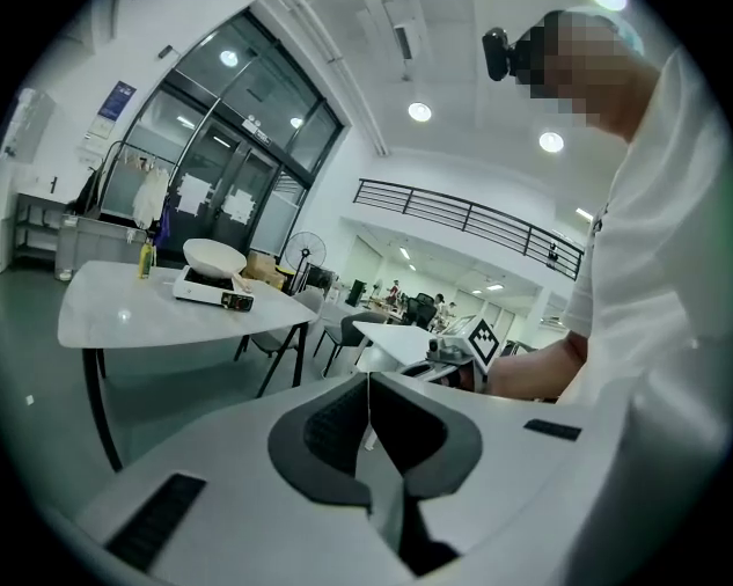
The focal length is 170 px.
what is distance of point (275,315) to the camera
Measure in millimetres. 805 mm.
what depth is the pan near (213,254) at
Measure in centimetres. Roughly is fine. 70 cm.
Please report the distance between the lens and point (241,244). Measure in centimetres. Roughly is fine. 286 cm.
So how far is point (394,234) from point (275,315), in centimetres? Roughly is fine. 426 cm.
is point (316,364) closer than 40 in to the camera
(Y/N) N.
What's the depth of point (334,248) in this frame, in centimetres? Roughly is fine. 494 cm.
